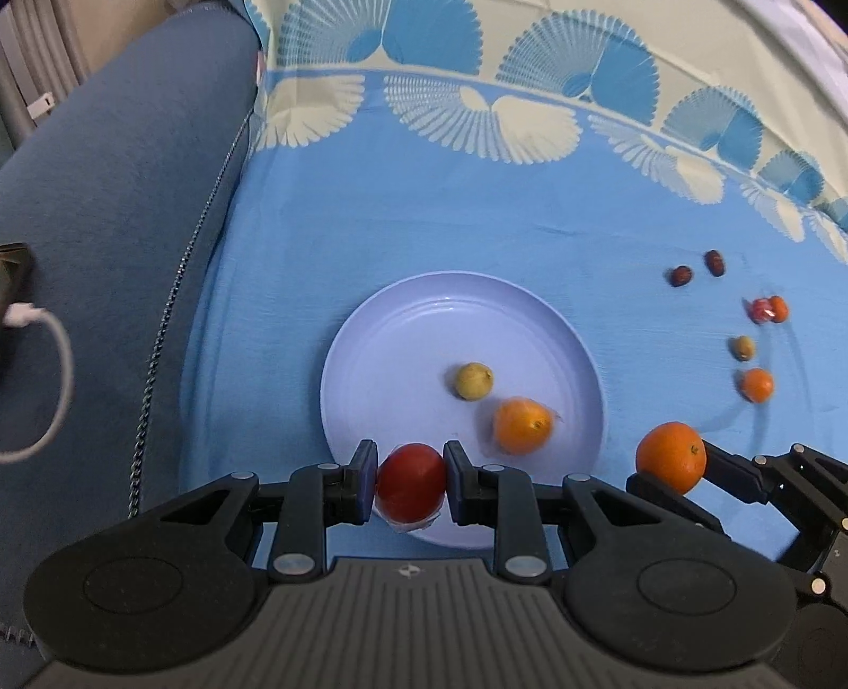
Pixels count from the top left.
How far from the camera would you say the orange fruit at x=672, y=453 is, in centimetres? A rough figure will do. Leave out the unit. 15
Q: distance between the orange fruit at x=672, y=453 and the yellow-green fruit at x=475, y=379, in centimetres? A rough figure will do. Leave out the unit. 14
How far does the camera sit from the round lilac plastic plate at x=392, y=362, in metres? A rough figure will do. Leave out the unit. 0.28
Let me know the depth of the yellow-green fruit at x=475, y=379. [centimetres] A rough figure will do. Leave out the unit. 26
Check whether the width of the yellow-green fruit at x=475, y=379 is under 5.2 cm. yes
